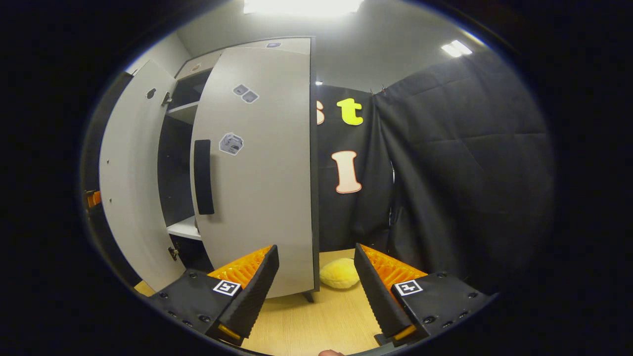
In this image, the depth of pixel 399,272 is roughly 86 mm.
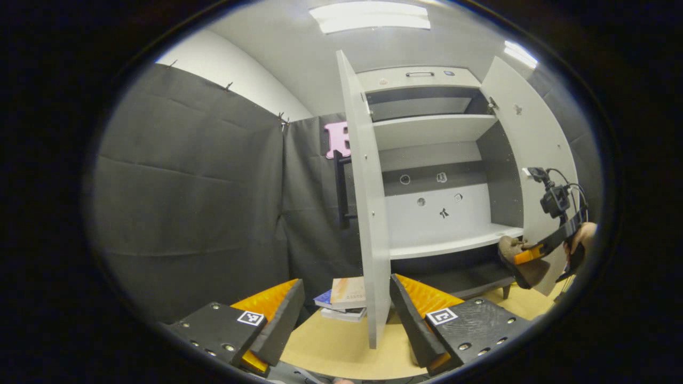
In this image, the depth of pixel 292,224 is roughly 1179 mm.
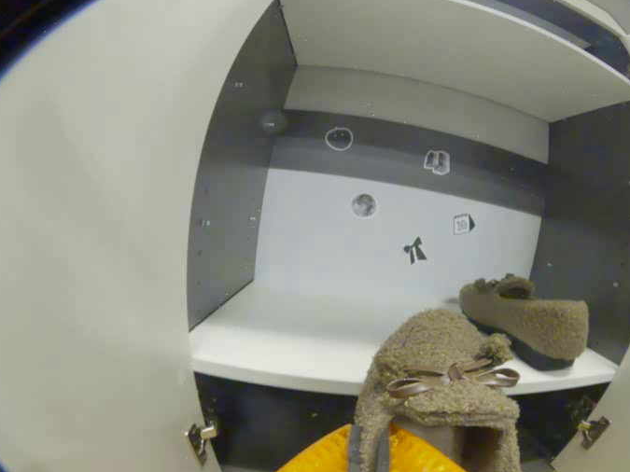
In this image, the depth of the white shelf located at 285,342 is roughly 258 mm.
